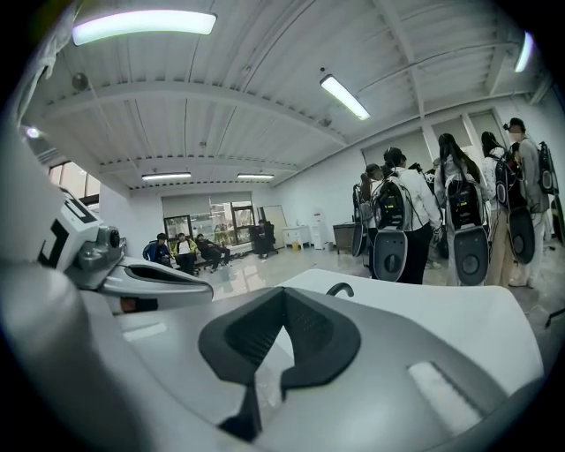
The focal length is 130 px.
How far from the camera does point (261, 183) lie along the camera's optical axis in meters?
4.99

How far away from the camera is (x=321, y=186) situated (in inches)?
149.03

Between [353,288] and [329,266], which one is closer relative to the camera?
[353,288]

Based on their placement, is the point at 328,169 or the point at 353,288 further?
the point at 328,169

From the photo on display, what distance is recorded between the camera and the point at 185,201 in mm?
3856

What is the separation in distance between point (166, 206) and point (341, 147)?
5.52m

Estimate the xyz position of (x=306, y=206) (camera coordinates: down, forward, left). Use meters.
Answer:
(-0.525, 4.289, -0.713)

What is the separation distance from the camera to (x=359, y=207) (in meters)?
1.43

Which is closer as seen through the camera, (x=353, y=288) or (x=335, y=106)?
(x=353, y=288)

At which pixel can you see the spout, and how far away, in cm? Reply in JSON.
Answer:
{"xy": [340, 289], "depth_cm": 34.4}

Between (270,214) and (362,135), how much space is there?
371.3cm

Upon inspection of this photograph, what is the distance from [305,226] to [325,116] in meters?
3.23

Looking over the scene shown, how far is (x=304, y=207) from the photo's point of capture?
14.362ft

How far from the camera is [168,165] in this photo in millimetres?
2186

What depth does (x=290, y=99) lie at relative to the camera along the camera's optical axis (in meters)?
1.55

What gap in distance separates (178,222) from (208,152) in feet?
8.91

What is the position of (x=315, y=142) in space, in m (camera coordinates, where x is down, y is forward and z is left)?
(-1.935, 2.912, -0.744)

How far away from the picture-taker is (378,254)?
1.01 meters

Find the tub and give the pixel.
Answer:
(441, 317)
